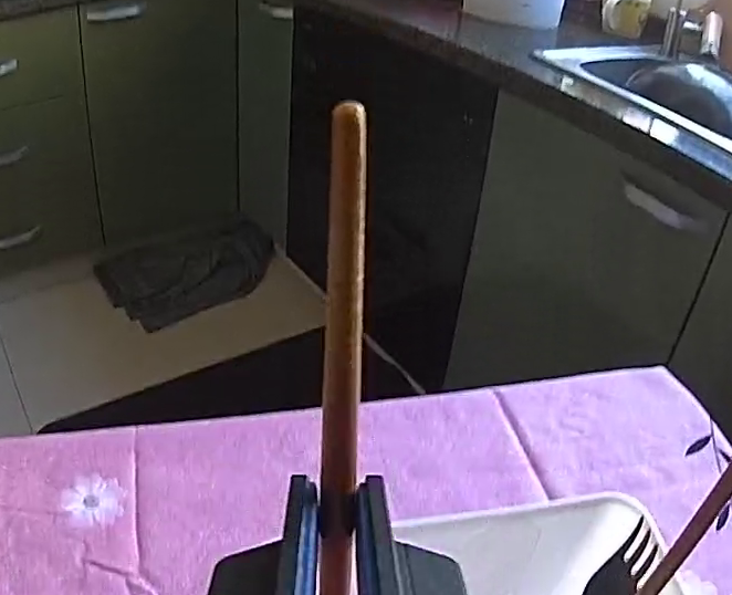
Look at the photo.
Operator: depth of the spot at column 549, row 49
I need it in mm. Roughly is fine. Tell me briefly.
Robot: Around 1027mm.
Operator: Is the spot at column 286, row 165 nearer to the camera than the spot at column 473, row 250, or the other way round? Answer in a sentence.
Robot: The nearer one is the spot at column 473, row 250.
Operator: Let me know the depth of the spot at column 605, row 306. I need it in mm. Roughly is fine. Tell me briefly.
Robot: Close to 921mm.
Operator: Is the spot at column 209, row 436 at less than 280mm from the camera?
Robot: no
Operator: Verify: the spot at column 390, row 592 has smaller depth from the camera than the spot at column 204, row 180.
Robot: yes
